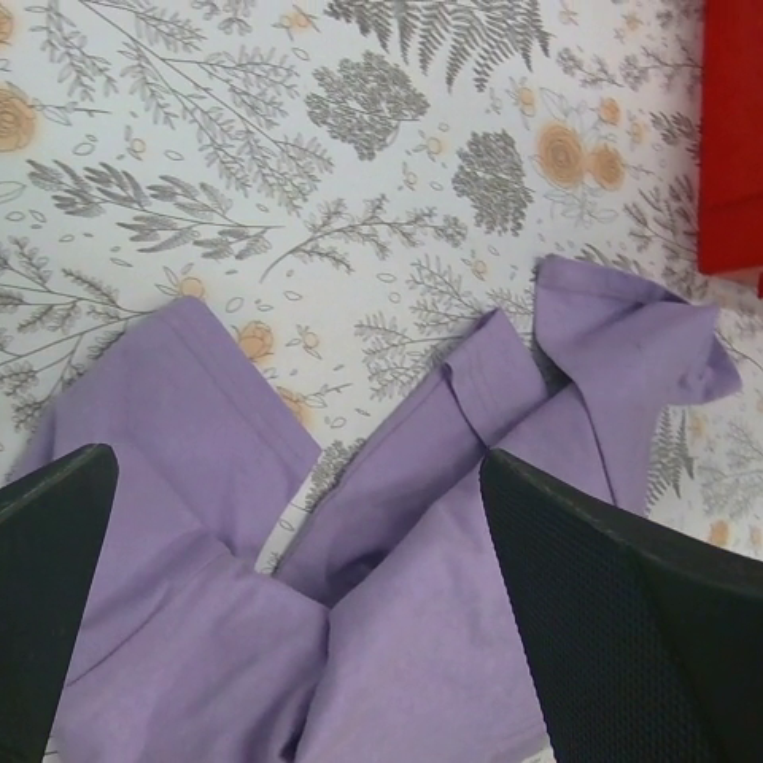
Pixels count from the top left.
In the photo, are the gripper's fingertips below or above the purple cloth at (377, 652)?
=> Above
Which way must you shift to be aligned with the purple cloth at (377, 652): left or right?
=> Right
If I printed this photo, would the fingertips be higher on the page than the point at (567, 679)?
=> Yes
